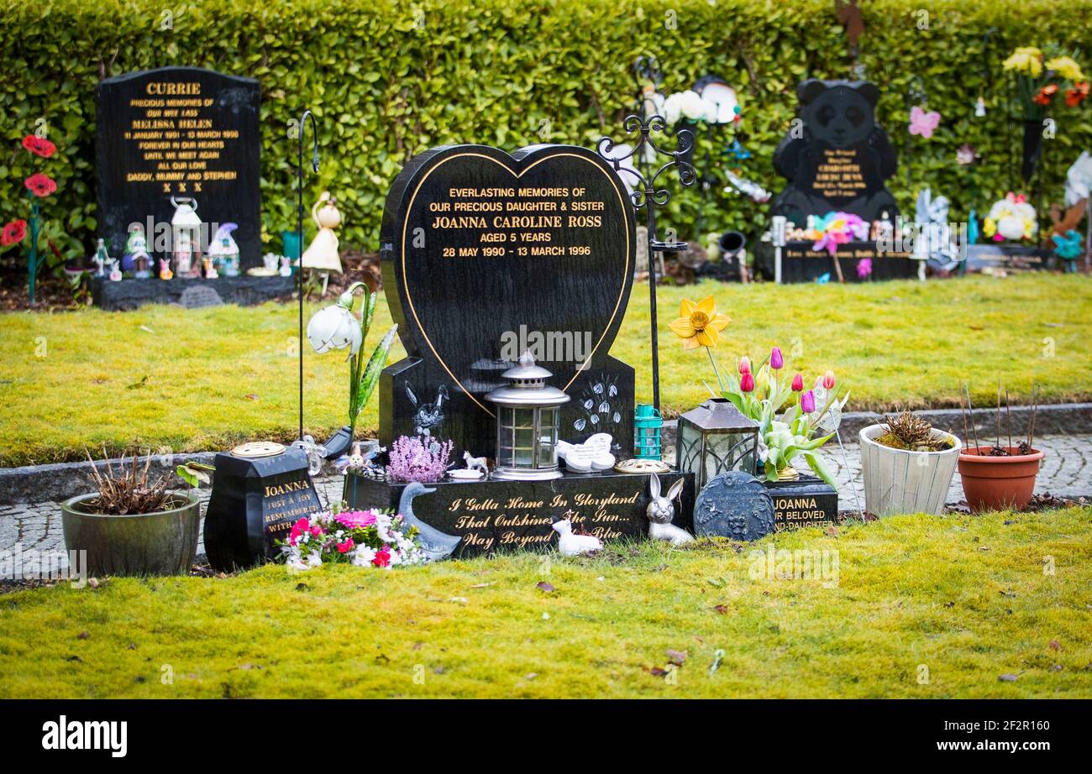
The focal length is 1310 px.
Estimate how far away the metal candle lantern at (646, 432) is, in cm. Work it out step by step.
Endpoints: (649, 404), (646, 459)
Physical size: about 33.0 cm
Size in the image = sqrt((649 - 646)^2 + (459 - 404)^2) = 55 px
Distance = focal length * physical size / size in the image = 1310 * 33.0 / 55 = 786.0 cm
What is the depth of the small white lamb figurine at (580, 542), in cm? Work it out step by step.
Endpoints: (557, 542), (602, 542)
Physical size: about 24.4 cm
Size in the image = 602 - 557 = 45 px
Distance = focal length * physical size / size in the image = 1310 * 24.4 / 45 = 710.3 cm
